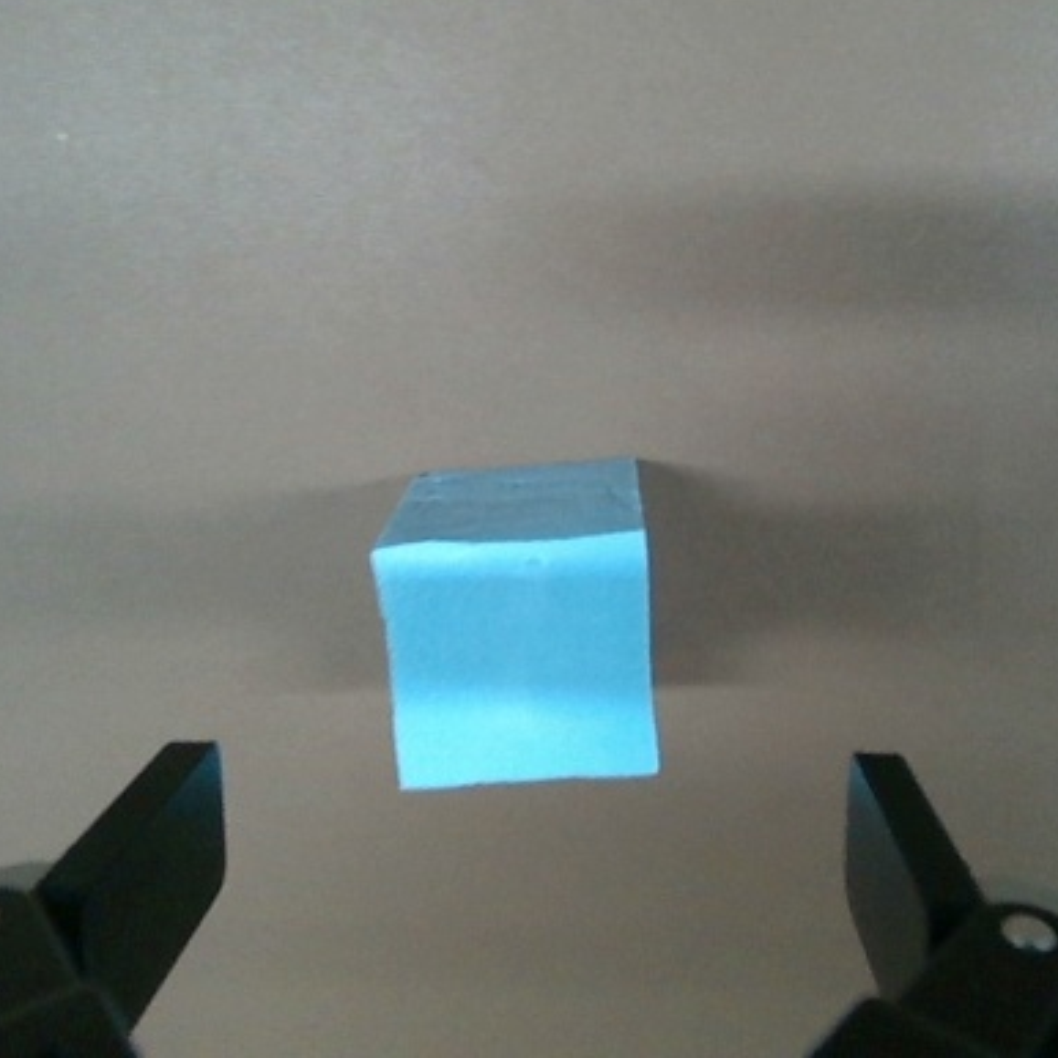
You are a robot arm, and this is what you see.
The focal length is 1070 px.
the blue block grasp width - 57 mm
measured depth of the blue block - 232 mm
